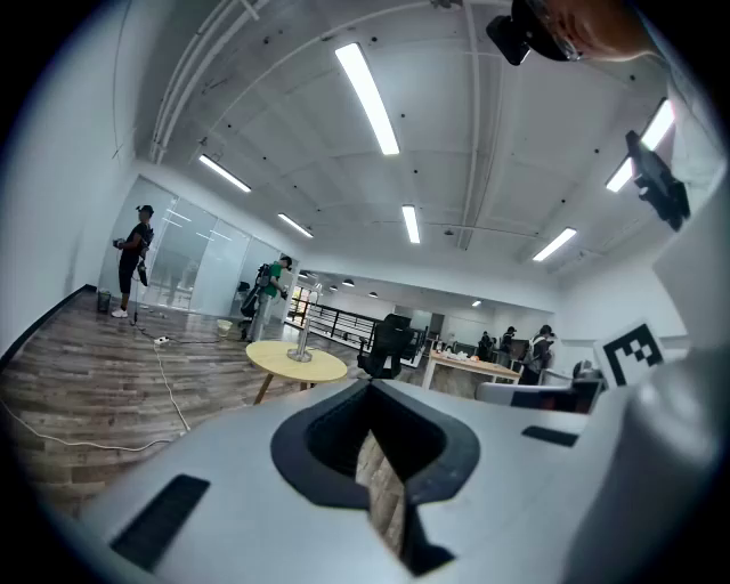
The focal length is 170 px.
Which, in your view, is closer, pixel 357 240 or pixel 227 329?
pixel 227 329

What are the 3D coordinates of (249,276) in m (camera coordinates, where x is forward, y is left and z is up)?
(4.473, 3.469, 0.495)

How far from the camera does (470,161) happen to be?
2.11 m

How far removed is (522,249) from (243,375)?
627.4cm

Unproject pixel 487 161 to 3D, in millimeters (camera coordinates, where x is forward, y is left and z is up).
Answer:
(1929, -1853, 2037)

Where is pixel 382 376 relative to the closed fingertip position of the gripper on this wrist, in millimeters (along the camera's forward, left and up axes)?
(1892, -184, -986)

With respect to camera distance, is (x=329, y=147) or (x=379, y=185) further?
(x=379, y=185)

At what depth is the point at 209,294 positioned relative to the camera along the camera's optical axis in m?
3.49

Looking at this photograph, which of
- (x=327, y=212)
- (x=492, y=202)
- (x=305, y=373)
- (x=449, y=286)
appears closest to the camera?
(x=305, y=373)

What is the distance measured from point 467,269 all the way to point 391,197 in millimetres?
2668

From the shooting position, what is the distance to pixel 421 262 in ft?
15.22

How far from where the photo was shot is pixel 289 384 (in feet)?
6.03

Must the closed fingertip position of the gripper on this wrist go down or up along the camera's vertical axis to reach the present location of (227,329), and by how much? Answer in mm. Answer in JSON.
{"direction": "down", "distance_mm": 606}

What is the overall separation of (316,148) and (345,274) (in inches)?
139.19

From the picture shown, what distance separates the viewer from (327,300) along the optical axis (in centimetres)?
685.4

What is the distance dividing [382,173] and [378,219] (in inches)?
63.14

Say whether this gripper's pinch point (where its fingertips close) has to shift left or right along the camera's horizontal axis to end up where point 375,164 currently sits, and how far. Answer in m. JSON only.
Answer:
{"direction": "right", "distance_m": 0.158}

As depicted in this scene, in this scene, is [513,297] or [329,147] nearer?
[329,147]

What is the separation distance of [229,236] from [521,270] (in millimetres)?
7789

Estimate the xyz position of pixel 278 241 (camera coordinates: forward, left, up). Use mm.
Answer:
(5225, 2935, 1739)

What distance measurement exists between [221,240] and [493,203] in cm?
627.8

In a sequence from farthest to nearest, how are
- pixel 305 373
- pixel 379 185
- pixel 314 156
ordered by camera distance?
1. pixel 379 185
2. pixel 314 156
3. pixel 305 373

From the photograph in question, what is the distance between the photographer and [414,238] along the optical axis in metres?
3.47

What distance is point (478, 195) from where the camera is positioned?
8.748 ft

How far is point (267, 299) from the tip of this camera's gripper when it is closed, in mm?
3413

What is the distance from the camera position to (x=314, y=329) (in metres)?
6.05

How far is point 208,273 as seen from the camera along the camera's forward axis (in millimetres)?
3391
